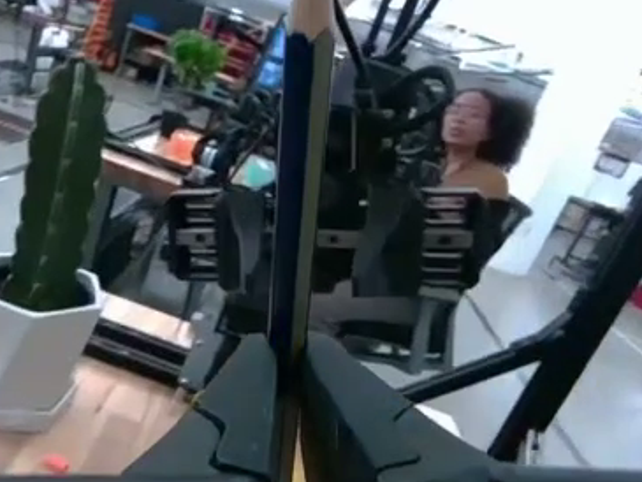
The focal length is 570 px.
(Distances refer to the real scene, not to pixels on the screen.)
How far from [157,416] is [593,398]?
3900mm

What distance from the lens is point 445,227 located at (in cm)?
34.1

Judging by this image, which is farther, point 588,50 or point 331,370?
point 588,50

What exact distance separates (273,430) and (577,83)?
5710 mm

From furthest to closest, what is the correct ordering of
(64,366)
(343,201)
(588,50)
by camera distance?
(588,50) > (64,366) > (343,201)

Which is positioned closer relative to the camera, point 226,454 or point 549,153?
point 226,454

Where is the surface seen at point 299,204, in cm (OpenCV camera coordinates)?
(-0.4, -0.6, 9.3)

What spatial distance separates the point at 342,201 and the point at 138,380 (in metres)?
0.488

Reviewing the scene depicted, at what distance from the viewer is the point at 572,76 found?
5186 mm

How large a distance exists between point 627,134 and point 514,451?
16.885 ft

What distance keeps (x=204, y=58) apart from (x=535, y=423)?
191.1 cm

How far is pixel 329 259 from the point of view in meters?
0.326

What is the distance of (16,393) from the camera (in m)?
0.513

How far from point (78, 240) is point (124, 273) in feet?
6.792

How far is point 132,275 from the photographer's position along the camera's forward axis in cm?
256.0

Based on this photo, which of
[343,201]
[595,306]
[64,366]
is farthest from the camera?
[595,306]

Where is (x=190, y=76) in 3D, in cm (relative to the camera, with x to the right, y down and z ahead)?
(-53.1, -66.5, 227.7)

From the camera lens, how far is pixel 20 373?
1.654 ft

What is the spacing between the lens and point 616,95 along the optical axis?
5.154 m

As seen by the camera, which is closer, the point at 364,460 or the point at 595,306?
the point at 364,460

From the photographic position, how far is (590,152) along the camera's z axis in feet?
17.283

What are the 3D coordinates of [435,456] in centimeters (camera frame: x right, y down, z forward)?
(1.2, 2.4, 6.4)

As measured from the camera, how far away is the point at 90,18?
5010mm
